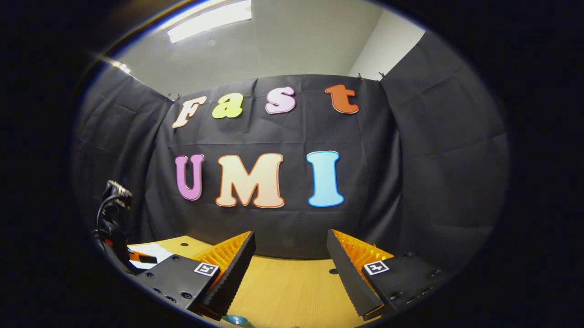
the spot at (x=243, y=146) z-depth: 0.81 m
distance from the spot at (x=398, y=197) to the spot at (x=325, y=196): 0.48 m
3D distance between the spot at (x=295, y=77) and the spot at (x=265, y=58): 1.63 m
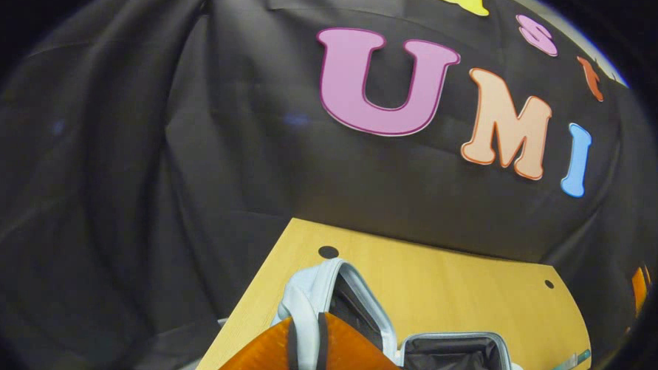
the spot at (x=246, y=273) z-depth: 0.78 m
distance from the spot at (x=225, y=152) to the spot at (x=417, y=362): 0.72 m
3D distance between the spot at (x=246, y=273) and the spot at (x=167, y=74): 0.80 m
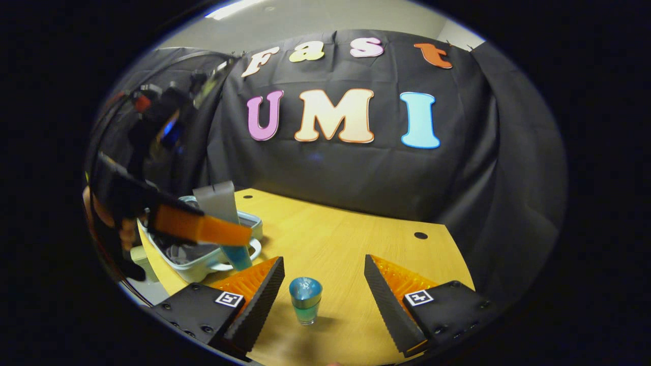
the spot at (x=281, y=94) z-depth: 0.75 m
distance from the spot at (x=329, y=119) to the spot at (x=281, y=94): 0.35 m
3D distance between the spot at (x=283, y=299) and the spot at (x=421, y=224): 0.67 m
